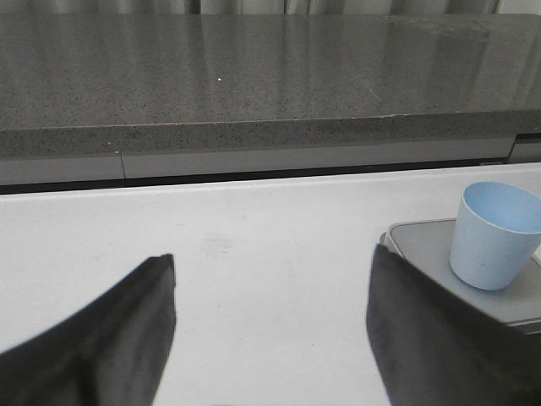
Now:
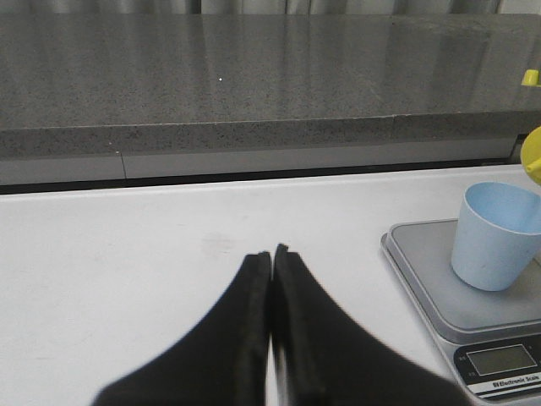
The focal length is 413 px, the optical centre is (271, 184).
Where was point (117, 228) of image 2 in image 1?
[117, 228]
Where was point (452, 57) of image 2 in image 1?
[451, 57]
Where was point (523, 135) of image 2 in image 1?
[522, 135]
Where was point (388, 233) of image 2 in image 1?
[387, 233]
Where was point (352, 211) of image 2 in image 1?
[351, 211]
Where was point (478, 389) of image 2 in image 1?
hidden
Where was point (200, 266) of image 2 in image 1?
[199, 265]
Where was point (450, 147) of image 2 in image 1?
[448, 147]
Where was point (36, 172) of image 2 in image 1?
[36, 172]
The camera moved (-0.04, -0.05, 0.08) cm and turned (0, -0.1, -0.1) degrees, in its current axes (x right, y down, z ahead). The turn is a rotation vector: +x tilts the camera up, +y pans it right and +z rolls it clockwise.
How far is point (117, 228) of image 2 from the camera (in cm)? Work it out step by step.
Same point in image 1: (117, 228)
Lens distortion: small
Corrected for the turn = (117, 228) rotated by (0, 0.1, 0.1) degrees = (118, 228)
Disparity in x = 118 - 117 = 1 px, too small to triangulate
Estimated depth ≈ 51.1 cm
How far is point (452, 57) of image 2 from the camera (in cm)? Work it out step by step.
Same point in image 1: (451, 57)
Lens distortion: small
Corrected for the turn = (451, 57) rotated by (0, 0.1, 0.1) degrees = (452, 57)
Disparity in x = 452 - 452 = 0 px, too small to triangulate
Estimated depth ≈ 79.6 cm
